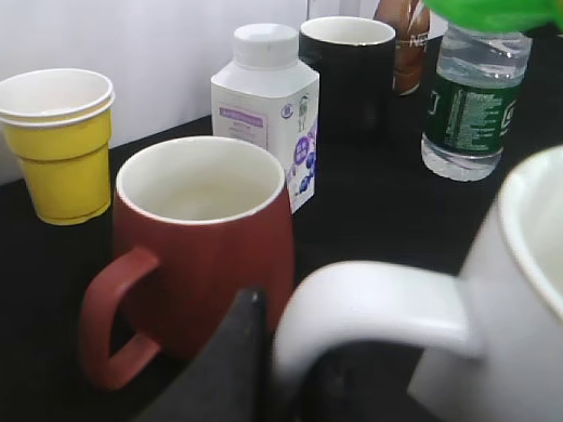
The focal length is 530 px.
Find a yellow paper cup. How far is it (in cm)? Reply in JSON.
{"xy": [59, 144], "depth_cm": 30.6}
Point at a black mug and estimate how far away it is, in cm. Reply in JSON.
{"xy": [348, 68], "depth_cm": 41.8}
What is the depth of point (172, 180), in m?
0.268
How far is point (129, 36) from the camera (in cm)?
40.9
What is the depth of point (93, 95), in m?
0.339
